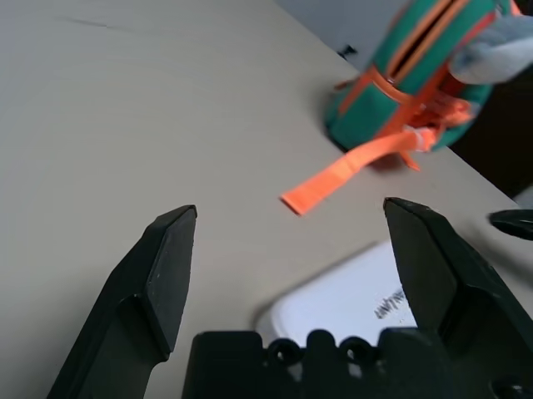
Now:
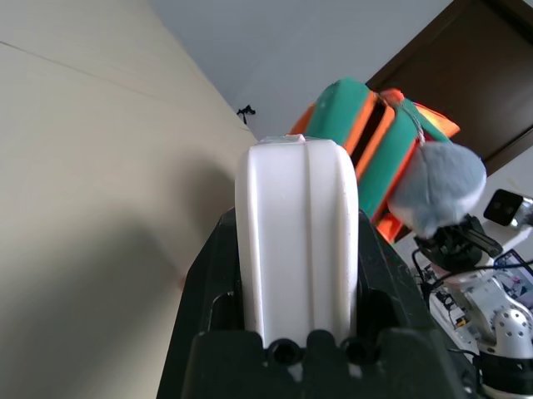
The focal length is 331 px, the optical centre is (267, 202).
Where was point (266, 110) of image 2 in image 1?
[367, 47]
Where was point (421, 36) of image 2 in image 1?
out of view
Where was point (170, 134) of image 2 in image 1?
[266, 83]
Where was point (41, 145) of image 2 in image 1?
[155, 108]
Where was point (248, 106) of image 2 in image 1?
[348, 47]
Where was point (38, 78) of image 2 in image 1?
[145, 53]
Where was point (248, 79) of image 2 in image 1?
[343, 18]
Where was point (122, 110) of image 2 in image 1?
[218, 68]
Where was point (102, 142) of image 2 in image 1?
[204, 99]
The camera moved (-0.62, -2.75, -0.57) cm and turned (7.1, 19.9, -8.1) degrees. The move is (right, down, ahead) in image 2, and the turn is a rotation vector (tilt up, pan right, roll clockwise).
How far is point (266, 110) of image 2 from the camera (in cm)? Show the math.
Match in image 1: (367, 47)
Lens distortion: small
Without the rotation = (367, 47) rotated by (-7.1, -19.9, 8.1) degrees = (264, 107)
Disparity in y = 107 - 110 = -3 px, too small to triangulate
Depth by eye ~ 264.6 cm
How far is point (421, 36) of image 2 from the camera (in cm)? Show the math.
Match in image 1: out of view, so can't triangulate
Depth by eye ~ 214.6 cm
